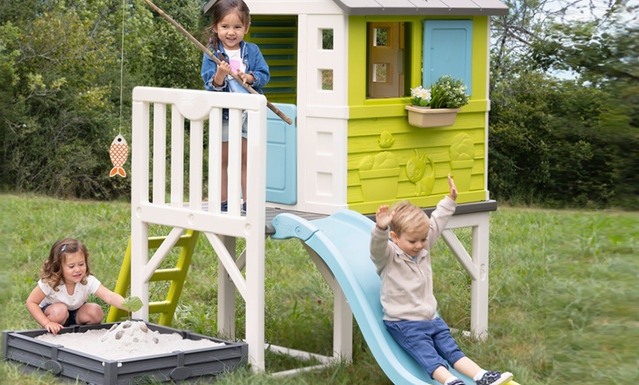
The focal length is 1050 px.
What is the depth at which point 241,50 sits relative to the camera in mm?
5917

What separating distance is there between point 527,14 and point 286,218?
1272 centimetres

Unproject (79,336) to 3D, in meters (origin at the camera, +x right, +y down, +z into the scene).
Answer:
(-1.26, 0.75, 5.46)

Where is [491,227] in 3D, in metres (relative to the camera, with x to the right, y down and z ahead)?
(1.66, 0.34, 10.14)

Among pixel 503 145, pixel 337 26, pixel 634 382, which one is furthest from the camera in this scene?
pixel 503 145

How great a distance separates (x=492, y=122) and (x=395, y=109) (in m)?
11.0

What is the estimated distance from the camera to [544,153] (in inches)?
629

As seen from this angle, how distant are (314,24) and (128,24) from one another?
13.2m

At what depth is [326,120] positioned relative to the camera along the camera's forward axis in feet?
18.6

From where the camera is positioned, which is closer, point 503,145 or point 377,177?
point 377,177

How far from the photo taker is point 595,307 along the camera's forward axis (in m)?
4.74

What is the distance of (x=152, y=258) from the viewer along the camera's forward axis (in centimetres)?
580

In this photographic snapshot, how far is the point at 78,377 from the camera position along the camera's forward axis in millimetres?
4921

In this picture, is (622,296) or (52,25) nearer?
(622,296)

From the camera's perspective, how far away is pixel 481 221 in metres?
6.40

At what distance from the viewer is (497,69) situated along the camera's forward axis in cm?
1719

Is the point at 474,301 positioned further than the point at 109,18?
No

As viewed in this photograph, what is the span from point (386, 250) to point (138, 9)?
15.0 metres

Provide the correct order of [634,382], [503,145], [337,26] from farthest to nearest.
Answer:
[503,145] → [337,26] → [634,382]

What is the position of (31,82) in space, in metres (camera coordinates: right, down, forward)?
(-4.44, -1.69, 16.04)

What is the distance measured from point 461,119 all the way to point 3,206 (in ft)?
12.8

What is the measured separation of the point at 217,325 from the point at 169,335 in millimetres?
960

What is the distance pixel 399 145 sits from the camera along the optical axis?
5.91 meters
